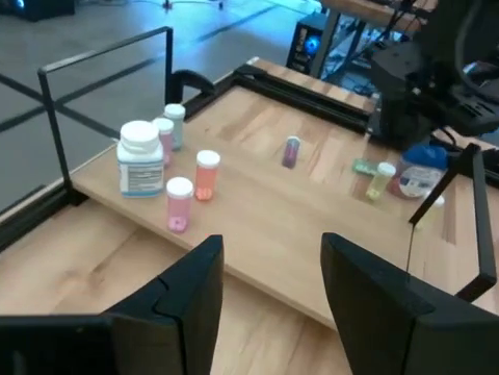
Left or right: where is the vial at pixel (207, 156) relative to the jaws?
left
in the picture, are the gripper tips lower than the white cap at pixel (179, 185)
yes
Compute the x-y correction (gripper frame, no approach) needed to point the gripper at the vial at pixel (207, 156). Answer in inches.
1.9 inches to the left, 1.5 inches down
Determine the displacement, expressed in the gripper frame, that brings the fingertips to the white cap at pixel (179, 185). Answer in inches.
2.9 inches to the left, 2.2 inches down, 8.7 inches forward
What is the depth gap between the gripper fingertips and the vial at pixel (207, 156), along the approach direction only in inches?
roughly 10.7 inches
